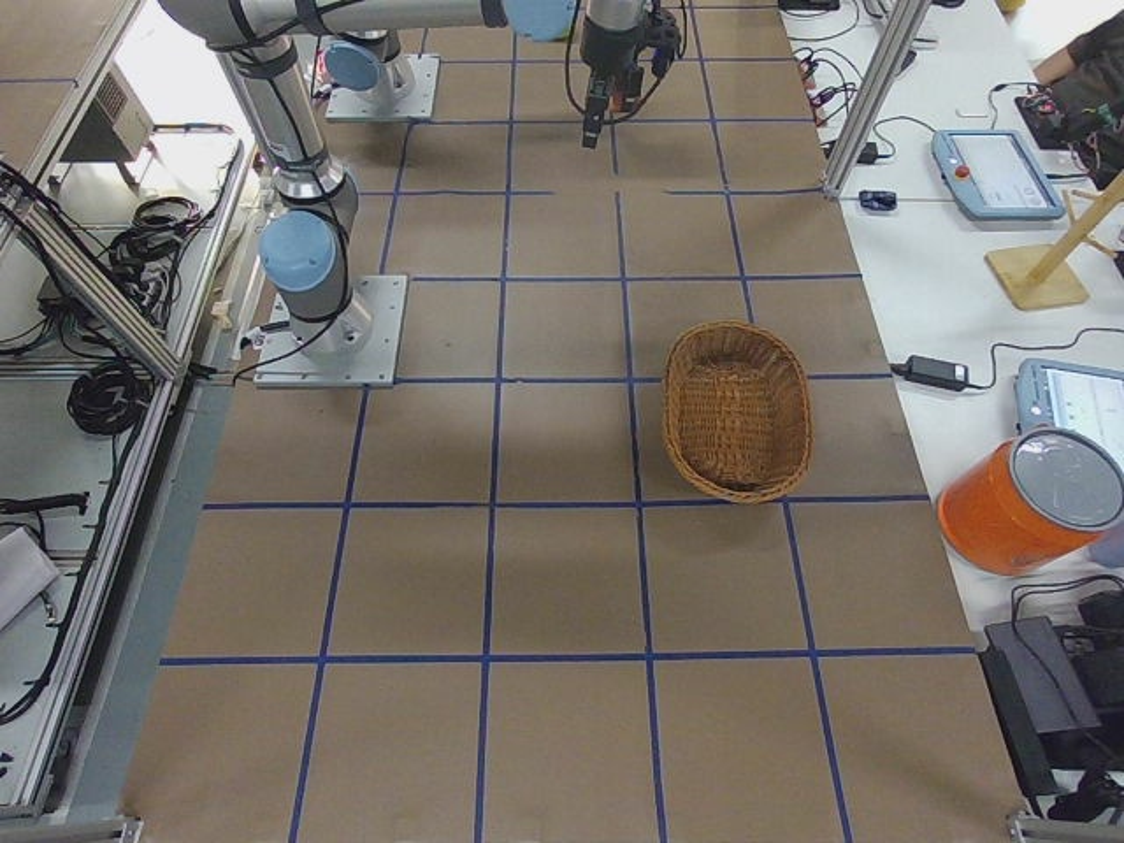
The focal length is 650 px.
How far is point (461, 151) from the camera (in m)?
1.497
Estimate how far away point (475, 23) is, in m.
0.706
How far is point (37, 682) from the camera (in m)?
1.552
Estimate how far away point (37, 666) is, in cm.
156.3
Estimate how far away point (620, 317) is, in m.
1.256
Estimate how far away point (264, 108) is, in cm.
93.5
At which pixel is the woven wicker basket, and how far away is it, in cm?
(738, 411), 112.6 cm
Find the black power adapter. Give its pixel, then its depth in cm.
(915, 367), 126.3 cm
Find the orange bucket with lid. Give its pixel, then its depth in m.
(1042, 499), 0.919 m
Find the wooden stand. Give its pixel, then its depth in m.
(1042, 276), 1.366 m
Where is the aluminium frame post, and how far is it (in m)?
(901, 37), 1.101 m
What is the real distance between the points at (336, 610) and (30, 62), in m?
1.662
